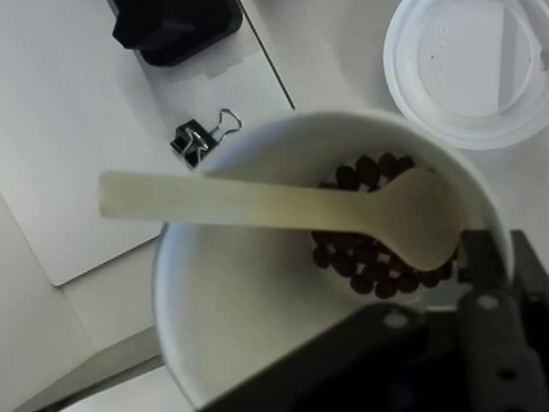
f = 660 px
Locate a pale spoon and estimate the distance from the camera (inches). Not visible? Then just say "absent".
[266, 205], 7.1 inches
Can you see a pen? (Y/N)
N
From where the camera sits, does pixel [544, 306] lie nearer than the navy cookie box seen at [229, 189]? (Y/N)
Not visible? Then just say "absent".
absent
